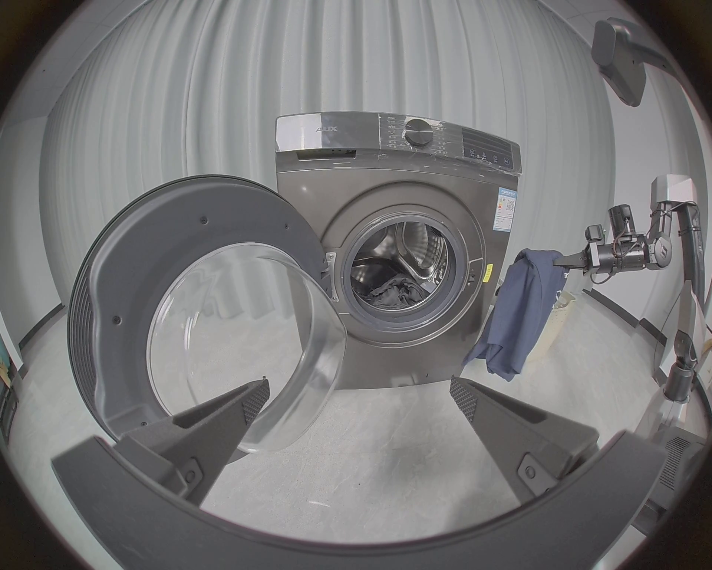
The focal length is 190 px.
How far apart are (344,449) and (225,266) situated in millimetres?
606

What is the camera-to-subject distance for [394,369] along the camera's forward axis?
623 millimetres

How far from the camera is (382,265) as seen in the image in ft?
2.557

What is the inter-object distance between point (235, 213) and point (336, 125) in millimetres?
282

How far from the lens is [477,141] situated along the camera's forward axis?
33.0cm

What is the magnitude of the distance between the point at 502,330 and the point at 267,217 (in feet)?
1.661

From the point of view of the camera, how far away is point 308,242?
338mm

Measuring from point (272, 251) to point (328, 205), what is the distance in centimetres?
18.6

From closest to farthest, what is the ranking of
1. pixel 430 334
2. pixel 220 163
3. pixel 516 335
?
pixel 516 335 → pixel 430 334 → pixel 220 163

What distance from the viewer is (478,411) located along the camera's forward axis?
6.8 centimetres

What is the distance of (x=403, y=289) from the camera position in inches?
25.35

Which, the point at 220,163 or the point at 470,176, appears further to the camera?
the point at 220,163

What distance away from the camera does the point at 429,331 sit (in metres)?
0.561

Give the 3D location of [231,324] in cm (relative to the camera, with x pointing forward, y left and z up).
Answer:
(22.4, 16.4, -5.5)

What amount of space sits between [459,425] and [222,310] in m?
0.760

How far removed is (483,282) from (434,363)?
1.084 feet

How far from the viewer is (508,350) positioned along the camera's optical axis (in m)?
0.350

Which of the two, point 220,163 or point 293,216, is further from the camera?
point 220,163

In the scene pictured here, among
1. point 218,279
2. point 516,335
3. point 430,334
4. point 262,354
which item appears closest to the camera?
point 218,279

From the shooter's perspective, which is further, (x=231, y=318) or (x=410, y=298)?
(x=410, y=298)

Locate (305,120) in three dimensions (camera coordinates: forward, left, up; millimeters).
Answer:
(310, 102, 329)

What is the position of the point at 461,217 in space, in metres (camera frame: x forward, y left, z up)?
(0.417, -0.257, 0.160)

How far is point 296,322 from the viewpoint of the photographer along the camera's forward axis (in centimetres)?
34.5
